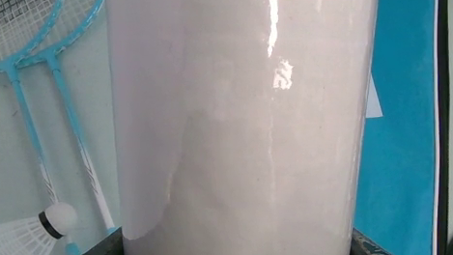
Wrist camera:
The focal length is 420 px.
one word, left or right: which side of the white shuttlecock at [9, 248] is the long white tube at [241, 23] on in the picture? Right.
Which way, closer to the camera or farther from it, must the long white tube at [241, 23] be carried to arrive at the white shuttlecock at [9, 248]? Farther.
To place the long white tube at [241, 23] at the white shuttlecock at [9, 248], would a person move it down or up in the picture? Down.
